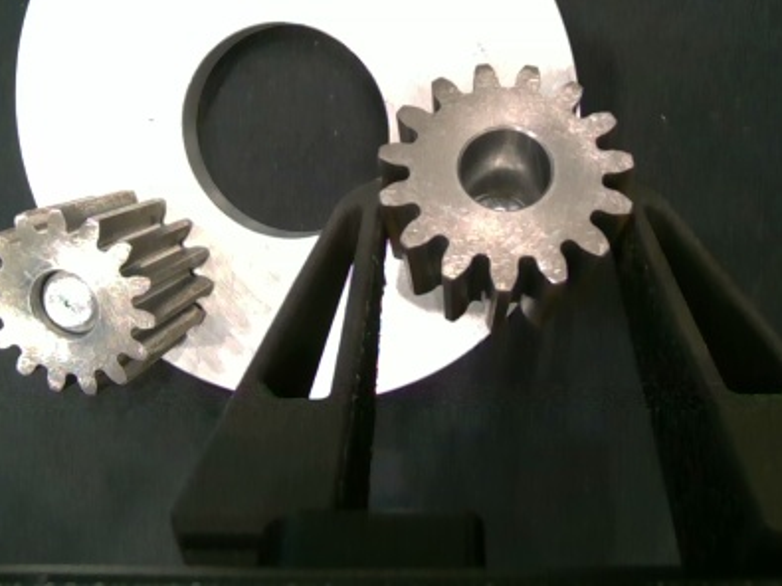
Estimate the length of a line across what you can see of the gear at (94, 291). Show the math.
Real size: about 4.0 cm
Edges: (75, 200), (114, 380)
Size in the image = sqrt((114 - 75)^2 + (380 - 200)^2) = 184 px
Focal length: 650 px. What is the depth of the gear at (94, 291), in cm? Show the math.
Distance from the camera = focal length * real size / size in the image = 650 * 4.0 / 184 = 14.1 cm
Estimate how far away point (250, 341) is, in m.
0.16
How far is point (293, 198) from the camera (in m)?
0.16
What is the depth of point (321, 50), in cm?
15.3
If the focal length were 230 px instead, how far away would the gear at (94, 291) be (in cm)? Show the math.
Distance from the camera = focal length * real size / size in the image = 230 * 4.0 / 184 = 5.0 cm
